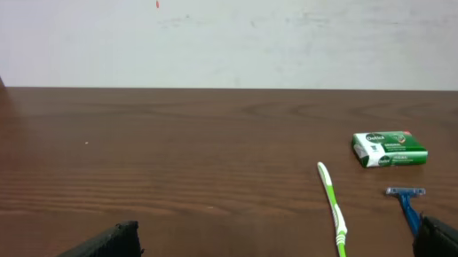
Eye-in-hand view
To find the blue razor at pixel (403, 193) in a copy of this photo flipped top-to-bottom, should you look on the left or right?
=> right
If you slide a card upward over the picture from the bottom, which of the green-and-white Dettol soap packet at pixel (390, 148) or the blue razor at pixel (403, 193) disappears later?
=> the green-and-white Dettol soap packet
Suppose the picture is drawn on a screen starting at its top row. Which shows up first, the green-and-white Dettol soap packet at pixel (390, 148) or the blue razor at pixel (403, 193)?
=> the green-and-white Dettol soap packet
